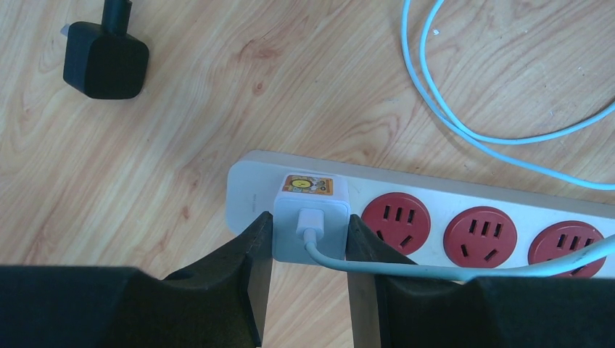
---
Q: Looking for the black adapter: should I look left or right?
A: left
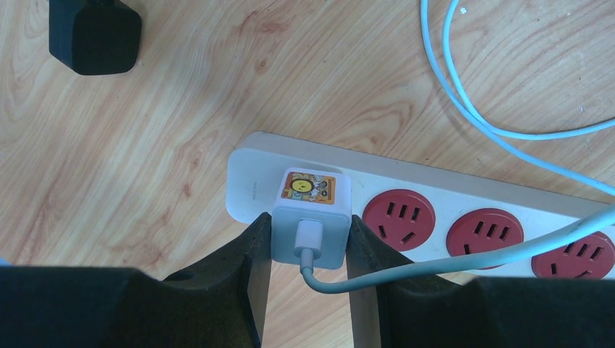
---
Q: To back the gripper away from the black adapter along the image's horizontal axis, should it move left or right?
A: right
